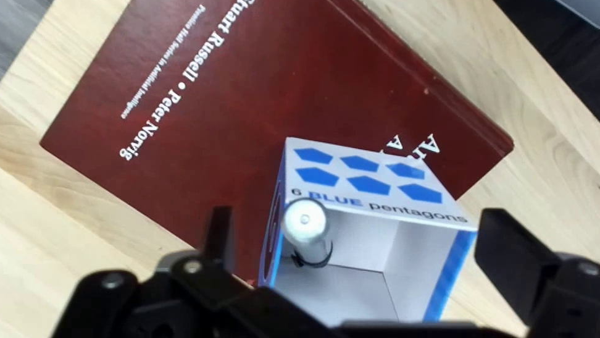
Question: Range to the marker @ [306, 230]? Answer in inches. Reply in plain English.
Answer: The marker @ [306, 230] appears at a camera distance of 7.2 inches.

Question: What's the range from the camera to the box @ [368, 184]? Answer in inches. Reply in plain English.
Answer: From the lens, the box @ [368, 184] is about 9.5 inches away.

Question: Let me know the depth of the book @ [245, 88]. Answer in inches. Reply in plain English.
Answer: The camera sees the book @ [245, 88] at a depth of 11.0 inches.

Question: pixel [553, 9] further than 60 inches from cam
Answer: no

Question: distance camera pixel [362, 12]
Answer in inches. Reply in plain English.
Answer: The camera depth at pixel [362, 12] is 10.4 inches.

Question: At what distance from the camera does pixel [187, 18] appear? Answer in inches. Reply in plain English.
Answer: The camera is separated from pixel [187, 18] by 10.3 inches.

